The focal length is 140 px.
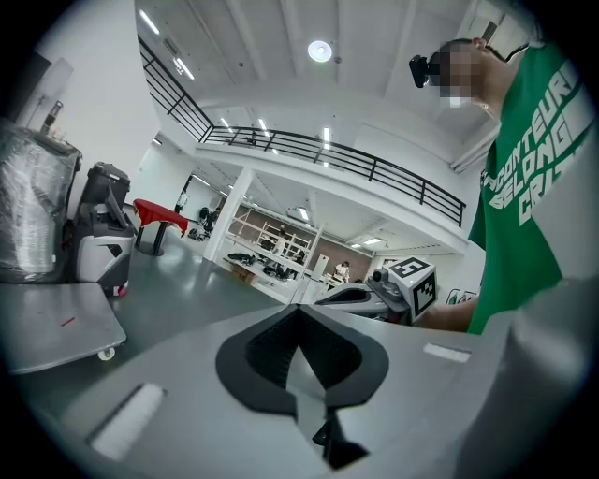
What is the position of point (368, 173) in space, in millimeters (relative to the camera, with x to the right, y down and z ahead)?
(1562, -1432, 2836)

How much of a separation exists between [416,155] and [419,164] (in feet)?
0.904

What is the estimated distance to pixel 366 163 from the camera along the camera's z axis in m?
2.867

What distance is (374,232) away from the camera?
14.293ft

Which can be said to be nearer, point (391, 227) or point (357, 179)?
point (357, 179)

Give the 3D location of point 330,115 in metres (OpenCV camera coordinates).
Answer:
(1.112, -4.179, 3.920)

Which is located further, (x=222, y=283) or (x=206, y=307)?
(x=222, y=283)

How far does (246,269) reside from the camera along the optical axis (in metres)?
2.959

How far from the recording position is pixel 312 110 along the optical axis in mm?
4025

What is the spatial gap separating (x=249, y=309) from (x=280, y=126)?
694.6 centimetres

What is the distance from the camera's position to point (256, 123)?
18.324 feet

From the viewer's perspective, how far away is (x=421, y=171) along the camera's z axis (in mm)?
2772

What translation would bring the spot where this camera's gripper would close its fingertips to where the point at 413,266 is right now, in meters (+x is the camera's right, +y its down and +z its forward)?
(0.181, -0.006, 0.085)

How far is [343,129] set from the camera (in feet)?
14.111

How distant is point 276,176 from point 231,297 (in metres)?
2.568

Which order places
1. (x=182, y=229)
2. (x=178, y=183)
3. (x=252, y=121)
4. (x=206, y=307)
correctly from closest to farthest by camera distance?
(x=206, y=307), (x=182, y=229), (x=178, y=183), (x=252, y=121)

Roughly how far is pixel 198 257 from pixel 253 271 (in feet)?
4.536

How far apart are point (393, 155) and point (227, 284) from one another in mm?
4765

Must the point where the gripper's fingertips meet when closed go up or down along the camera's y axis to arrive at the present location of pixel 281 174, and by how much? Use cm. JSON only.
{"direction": "up", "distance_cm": 141.4}

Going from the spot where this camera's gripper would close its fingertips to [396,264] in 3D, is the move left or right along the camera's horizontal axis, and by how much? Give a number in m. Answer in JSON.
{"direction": "right", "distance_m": 0.171}

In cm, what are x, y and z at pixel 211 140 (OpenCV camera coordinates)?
(-285.0, -316.9, 368.9)

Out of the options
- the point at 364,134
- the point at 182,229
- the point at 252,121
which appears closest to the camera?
the point at 182,229

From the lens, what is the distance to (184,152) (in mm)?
3206

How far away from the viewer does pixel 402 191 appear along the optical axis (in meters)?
2.653

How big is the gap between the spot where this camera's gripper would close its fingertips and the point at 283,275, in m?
2.932

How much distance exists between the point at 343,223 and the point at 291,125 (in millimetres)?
4665

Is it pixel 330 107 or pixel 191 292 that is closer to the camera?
pixel 191 292
